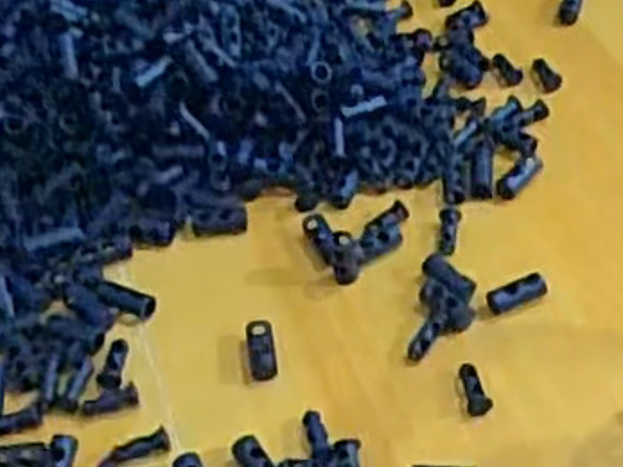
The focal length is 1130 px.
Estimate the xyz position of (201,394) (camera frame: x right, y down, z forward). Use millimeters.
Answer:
(-32, 47, 337)

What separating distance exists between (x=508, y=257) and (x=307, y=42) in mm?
118

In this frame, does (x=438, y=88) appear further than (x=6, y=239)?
Yes

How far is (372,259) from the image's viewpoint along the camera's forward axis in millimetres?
365

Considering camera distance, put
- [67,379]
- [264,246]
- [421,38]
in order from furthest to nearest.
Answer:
[421,38], [264,246], [67,379]

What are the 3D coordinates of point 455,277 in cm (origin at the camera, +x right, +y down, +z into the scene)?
(4.5, 1.4, 35.4)

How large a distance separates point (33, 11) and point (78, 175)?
0.249 feet

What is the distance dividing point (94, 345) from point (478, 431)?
119 millimetres

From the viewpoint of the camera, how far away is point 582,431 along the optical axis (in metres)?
0.32

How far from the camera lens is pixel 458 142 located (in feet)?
1.29

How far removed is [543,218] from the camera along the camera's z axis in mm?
371

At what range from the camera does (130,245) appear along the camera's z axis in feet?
1.24

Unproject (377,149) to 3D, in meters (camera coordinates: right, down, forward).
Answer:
(0.023, -0.029, 0.388)

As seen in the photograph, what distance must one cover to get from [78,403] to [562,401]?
14.0 centimetres

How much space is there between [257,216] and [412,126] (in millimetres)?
63

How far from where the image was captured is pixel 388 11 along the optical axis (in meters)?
0.45

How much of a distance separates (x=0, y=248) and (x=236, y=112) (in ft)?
0.29

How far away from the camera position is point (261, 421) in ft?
1.07

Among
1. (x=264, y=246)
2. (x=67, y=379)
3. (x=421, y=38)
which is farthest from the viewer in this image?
(x=421, y=38)

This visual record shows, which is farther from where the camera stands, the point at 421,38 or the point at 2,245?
the point at 421,38

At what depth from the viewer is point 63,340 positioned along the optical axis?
1.155ft

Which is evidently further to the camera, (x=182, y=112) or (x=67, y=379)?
(x=182, y=112)

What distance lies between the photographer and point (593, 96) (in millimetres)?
406
